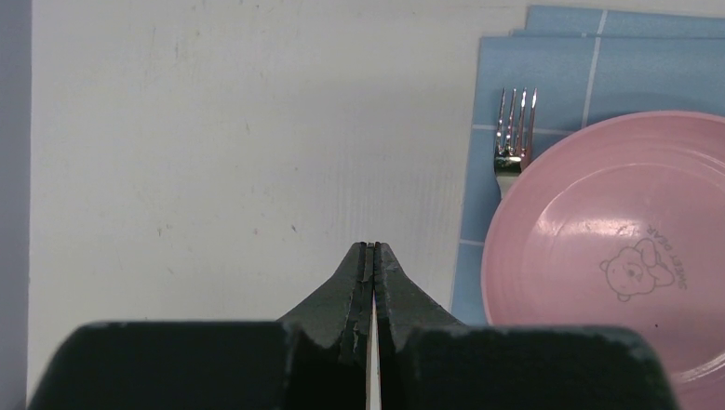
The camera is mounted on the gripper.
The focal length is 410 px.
Is pixel (254, 165) further away from the camera than pixel (582, 112)?
yes
What is the Euclidean distance between pixel (557, 178) and pixel (592, 229)?
Around 4.0 centimetres, point to point.
Say which is more distant from the camera: pixel (566, 103) or pixel (167, 311).
The more distant is pixel (167, 311).
Measure the straight-line distance from pixel (582, 112) to pixel (671, 356).
Looks like 16.7 centimetres.
Roughly how far is pixel (566, 103) from pixel (254, 165) in the actual scene?
That's roughly 23.9 centimetres.
Find the depth of pixel (557, 178).
Maybe 25.2 centimetres.
Distance of pixel (671, 356) from the lens?
Estimated at 24.8 centimetres.
Depth of pixel (592, 229) from the viewer?
25.4 centimetres, roughly.
